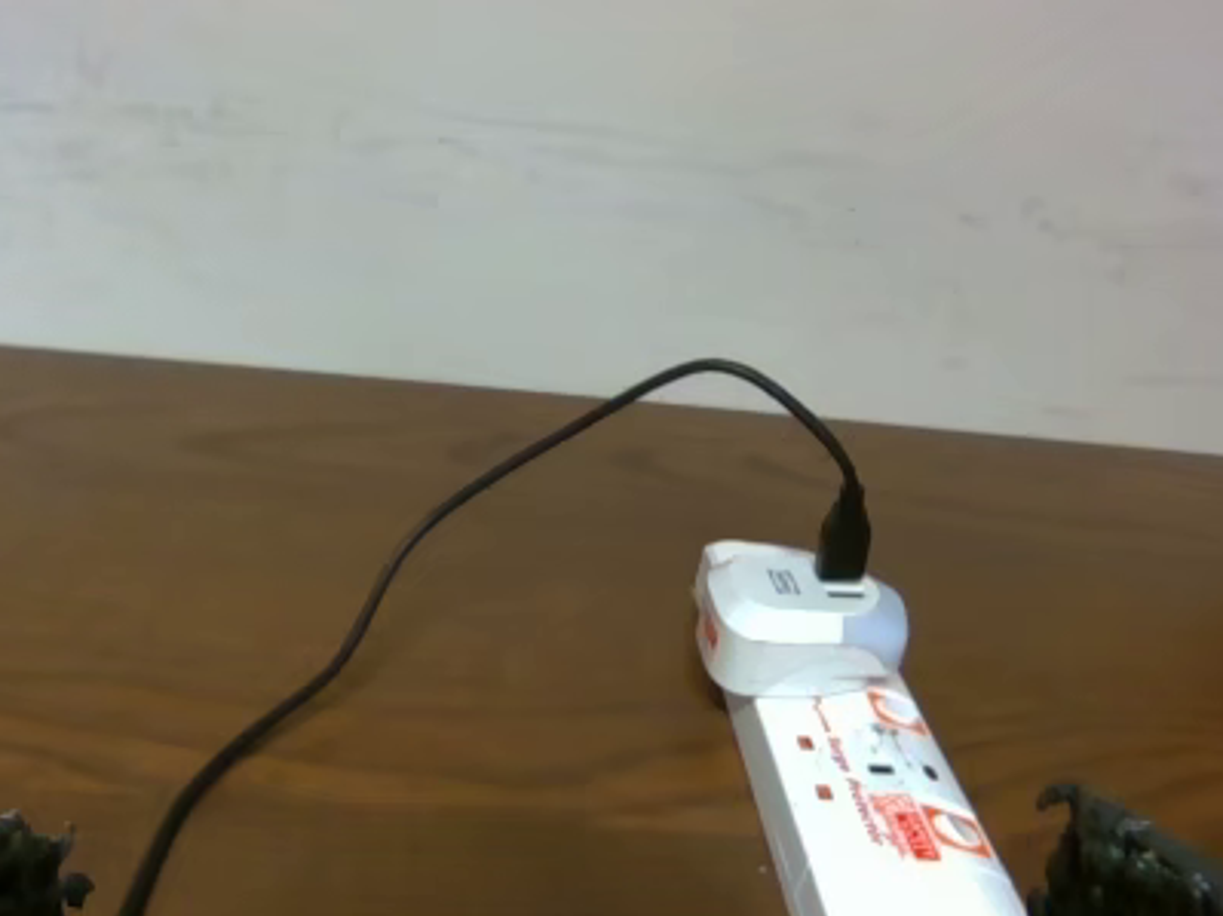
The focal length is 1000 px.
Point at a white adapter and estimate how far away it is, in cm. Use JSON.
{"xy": [783, 598], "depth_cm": 34.8}
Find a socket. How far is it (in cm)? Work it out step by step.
Position in the image: (875, 828)
Edge pixels: (776, 872), (972, 812)
Size in pixels = √((972 - 776)² + (872 - 812)²) = 205 px
Physical size ≈ 6.6 cm
Distance from the camera = focal length · physical size / size in pixels = 1000 · 6.6 / 205 = 32.2 cm
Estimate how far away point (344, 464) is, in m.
0.519
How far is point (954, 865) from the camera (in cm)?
29.2
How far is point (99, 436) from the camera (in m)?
0.518
